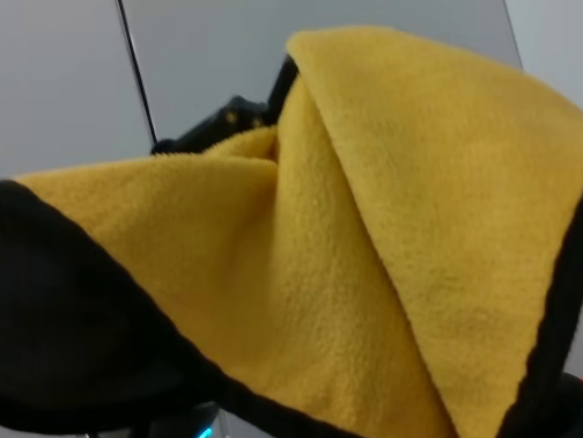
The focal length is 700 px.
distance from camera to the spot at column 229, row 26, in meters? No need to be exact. It's 0.73 meters away.
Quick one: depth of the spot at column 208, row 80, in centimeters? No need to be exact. Roughly 71 centimeters from the viewpoint.
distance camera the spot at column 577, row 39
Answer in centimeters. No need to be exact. I'd say 70 centimeters.
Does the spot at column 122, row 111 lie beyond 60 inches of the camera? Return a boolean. False
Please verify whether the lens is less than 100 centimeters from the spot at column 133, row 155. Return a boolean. True
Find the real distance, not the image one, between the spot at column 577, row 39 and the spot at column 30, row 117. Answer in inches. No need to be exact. Around 21 inches, point to point.
